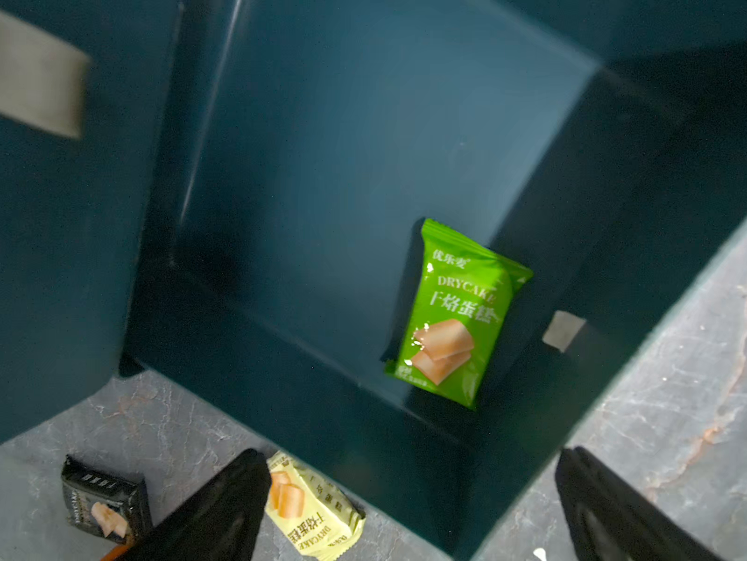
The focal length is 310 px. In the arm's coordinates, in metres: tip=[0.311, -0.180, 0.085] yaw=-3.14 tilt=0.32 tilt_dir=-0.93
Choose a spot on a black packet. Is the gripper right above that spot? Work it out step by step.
Black packet: pixel (89, 485)
Going straight down, the gripper lands at: (435, 366)
Offset right in the picture ≈ -0.261 m
Offset up in the picture ≈ -0.120 m
Picture right, in the arm's axes = (cos(yaw), sin(yaw)) = (cos(-3.14), sin(-3.14)) = (-1.000, -0.002)
Picture up, in the arm's axes = (-sin(yaw), cos(yaw)) = (0.002, -1.000)
Move = offset right · picture right + offset up · picture up = -0.261 · (-1.000, -0.002) + (-0.120) · (0.002, -1.000) = (0.261, 0.121) m
Goal = tip + move = (0.311, -0.180) + (0.261, 0.121) = (0.572, -0.059) m
Distance to move = √(0.261² + 0.121²) = 0.288 m
Lined up (within 0.02 m)? 0.288 ≥ 0.02, so no
